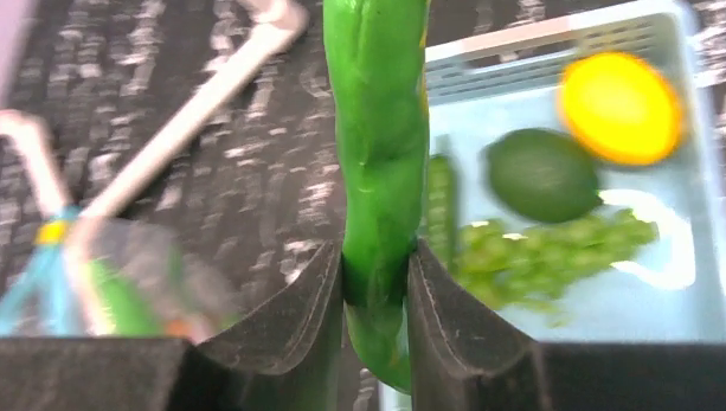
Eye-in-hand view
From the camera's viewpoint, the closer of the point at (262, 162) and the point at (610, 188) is the point at (610, 188).
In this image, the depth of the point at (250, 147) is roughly 54 cm.
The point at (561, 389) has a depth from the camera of 3 cm.
